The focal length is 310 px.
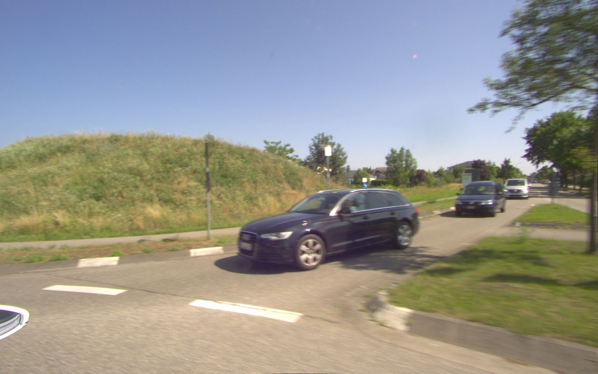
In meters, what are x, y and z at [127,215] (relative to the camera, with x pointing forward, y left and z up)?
(12.90, 7.26, -0.91)

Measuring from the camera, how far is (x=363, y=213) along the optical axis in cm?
664

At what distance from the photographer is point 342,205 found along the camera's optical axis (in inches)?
255

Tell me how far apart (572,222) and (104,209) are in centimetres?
1767

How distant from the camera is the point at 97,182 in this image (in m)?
14.6

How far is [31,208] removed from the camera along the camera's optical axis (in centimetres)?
1293

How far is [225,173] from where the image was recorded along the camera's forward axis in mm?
17392

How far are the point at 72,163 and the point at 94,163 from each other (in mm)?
1007

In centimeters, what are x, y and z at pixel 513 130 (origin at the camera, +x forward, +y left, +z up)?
(646, -451, 126)

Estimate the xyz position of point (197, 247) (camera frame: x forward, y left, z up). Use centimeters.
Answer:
(770, 255, -134)

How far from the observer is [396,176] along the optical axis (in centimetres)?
4124

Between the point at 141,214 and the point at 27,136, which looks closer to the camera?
the point at 141,214

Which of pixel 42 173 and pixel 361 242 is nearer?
pixel 361 242

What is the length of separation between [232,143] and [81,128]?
981cm

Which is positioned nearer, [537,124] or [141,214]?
[141,214]

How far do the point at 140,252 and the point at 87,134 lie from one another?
638 inches

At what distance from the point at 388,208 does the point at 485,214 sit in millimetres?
10922

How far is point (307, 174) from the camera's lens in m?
21.4

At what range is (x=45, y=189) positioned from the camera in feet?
47.0

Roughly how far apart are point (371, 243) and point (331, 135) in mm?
29453

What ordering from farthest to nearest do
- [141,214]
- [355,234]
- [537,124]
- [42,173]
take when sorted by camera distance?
[537,124], [42,173], [141,214], [355,234]

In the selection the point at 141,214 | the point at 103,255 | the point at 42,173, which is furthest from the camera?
the point at 42,173

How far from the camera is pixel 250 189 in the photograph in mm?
16762
